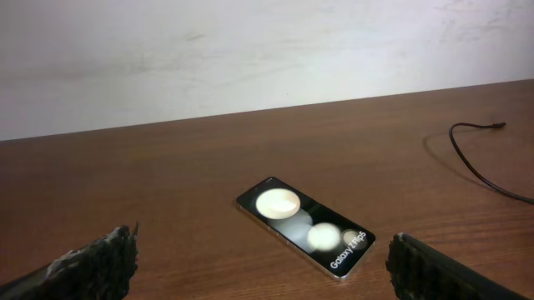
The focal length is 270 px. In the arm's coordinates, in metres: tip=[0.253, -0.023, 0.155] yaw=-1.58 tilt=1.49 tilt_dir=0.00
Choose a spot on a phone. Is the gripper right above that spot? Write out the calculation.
Phone: pixel (332, 241)
Spot straight below the gripper: below the picture
Error right in the picture: about 0.058 m
Error up in the picture: about 0.139 m
Picture right, in the arm's axes = (cos(yaw), sin(yaw)) = (cos(-1.58), sin(-1.58)) = (-0.009, -1.000)
Picture up, in the arm's axes = (-sin(yaw), cos(yaw)) = (1.000, -0.009)
Move = error right * picture right + error up * picture up = 0.058 * (-0.009, -1.000) + 0.139 * (1.000, -0.009) = (0.138, -0.059) m
New position = tip + move = (0.253, -0.023) + (0.138, -0.059) = (0.391, -0.082) m
Distance to move = sqrt(0.138^2 + (-0.059)^2) = 0.150 m
Lined up (within 0.02 m)? 0.150 >= 0.02, so no
